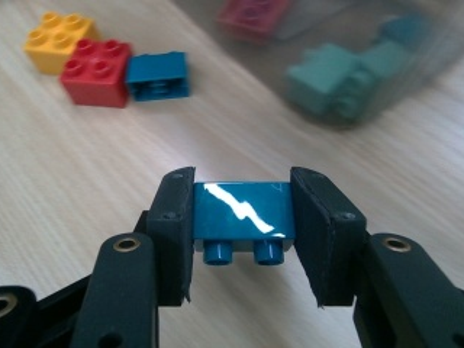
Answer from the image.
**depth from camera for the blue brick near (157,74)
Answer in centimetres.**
The blue brick near (157,74) sits about 16.4cm away.

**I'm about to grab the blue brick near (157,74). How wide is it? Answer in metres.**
Looks like 0.023m.

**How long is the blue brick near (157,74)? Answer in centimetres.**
Estimated 3.3cm.

